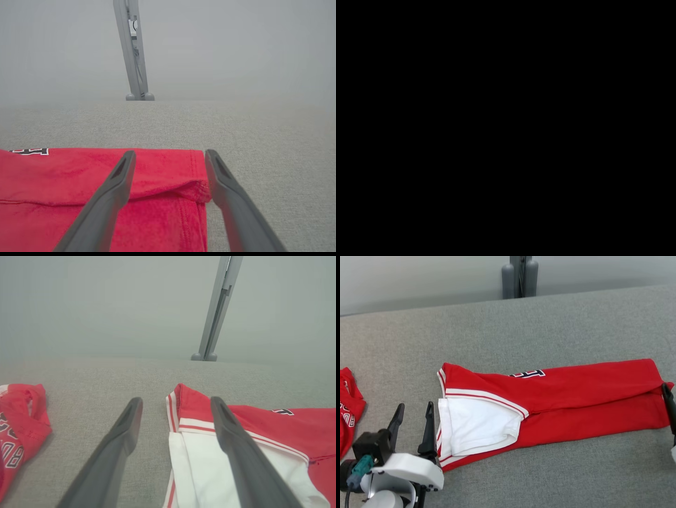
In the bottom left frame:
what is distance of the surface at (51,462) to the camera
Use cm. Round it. 18 cm
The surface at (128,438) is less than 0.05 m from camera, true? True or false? false
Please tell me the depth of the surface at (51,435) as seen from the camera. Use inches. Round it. 8 in
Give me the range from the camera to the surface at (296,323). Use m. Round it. 0.66 m
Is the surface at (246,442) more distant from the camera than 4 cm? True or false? true
